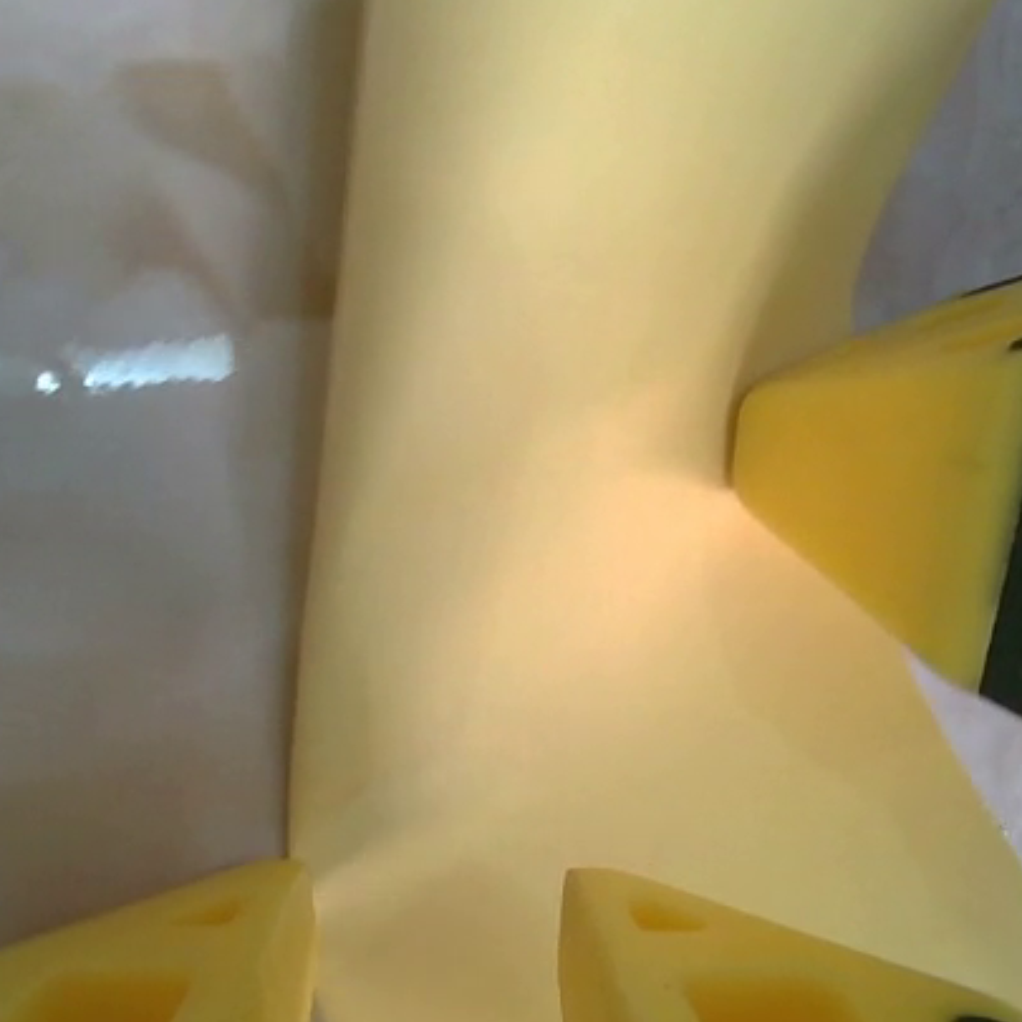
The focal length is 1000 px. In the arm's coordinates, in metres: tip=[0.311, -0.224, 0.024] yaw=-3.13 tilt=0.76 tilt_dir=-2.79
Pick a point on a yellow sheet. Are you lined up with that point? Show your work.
Yellow sheet: pixel (634, 145)
Where the gripper would land if it went straight down: (370, 870)
Gap right in the image: about 0.035 m
Gap up in the image: about 0.074 m
Image right, in the arm's axes = (cos(yaw), sin(yaw)) = (cos(-3.13), sin(-3.13)) = (-1.000, -0.012)
Image up, in the arm's axes = (-sin(yaw), cos(yaw)) = (0.012, -1.000)
Move = gap right * image right + gap up * image up = 0.035 * (-1.000, -0.012) + 0.074 * (0.012, -1.000) = (-0.034, -0.074) m
New position = tip + move = (0.311, -0.224) + (-0.034, -0.074) = (0.277, -0.298) m
Distance to move = sqrt((-0.034)^2 + (-0.074)^2) = 0.081 m
Lined up (within 0.02 m)? 0.081 >= 0.02, so no
